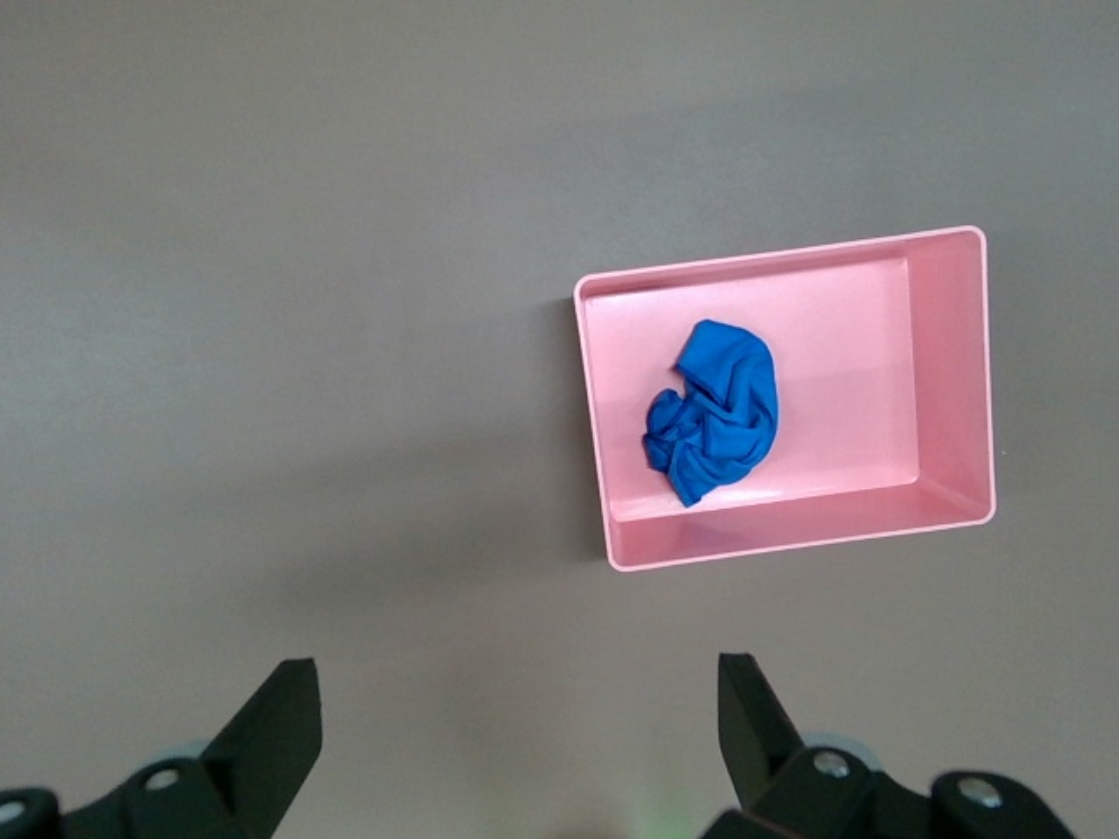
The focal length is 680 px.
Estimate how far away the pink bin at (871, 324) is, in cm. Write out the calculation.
Physical size ≈ 33.4 cm
Edges: (592, 425), (988, 374)
Apparent size = √((988 − 592)² + (425 − 374)²) = 399 px
Distance from the camera = focal length × physical size / apparent size = 680 × 33.4 / 399 = 56.9 cm
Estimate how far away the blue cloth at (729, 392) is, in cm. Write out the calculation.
Physical size ≈ 15.6 cm
Edges: (675, 490), (759, 340)
Apparent size = √((759 − 675)² + (490 − 340)²) = 172 px
Distance from the camera = focal length × physical size / apparent size = 680 × 15.6 / 172 = 61.7 cm
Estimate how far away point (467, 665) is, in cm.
67.3
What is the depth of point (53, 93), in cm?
58.7
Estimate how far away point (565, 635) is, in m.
0.67
